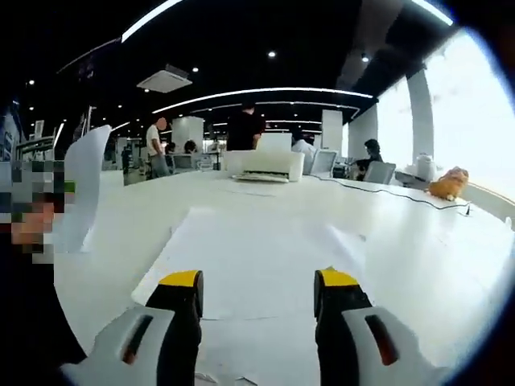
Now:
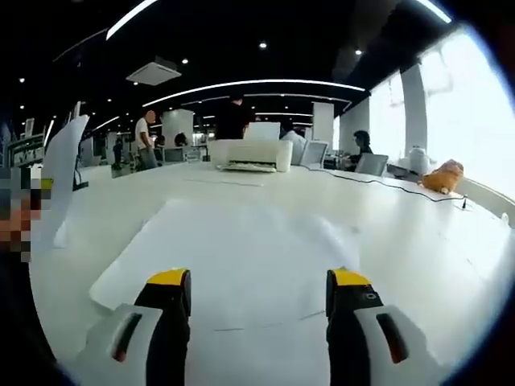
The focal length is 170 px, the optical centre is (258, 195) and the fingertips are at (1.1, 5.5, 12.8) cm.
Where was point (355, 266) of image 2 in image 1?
[361, 272]
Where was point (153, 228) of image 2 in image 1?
[182, 236]
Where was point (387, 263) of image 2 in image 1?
[392, 268]
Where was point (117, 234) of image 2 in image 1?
[142, 241]
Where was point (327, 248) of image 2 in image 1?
[335, 254]
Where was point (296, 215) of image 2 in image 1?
[308, 224]
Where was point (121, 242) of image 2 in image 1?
[148, 250]
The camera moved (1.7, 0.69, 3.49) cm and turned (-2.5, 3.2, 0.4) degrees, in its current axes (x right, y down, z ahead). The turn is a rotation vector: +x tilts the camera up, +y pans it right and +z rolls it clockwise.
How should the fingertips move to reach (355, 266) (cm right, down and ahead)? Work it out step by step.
In image 1: (361, 272)
Lens distortion: too large to triangulate
Depth by eye ≈ 15.6 cm
Right of the camera ≈ 10.9 cm
Down from the camera ≈ 8.0 cm
Offset = (right, down, depth) - fingertips = (10.9, 8.0, 15.6) - (1.1, 5.5, 12.8) = (9.8, 2.5, 2.8) cm
Would the fingertips close on that exact spot? no
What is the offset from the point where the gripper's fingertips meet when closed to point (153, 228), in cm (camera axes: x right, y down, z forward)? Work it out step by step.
In image 1: (182, 236)
Lens distortion: too large to triangulate
Depth by eye ≈ 22.5 cm
Right of the camera ≈ -16.3 cm
Down from the camera ≈ 5.2 cm
Offset = (right, down, depth) - fingertips = (-16.3, 5.2, 22.5) - (1.1, 5.5, 12.8) = (-17.4, -0.3, 9.7) cm
Would the fingertips close on that exact spot? no
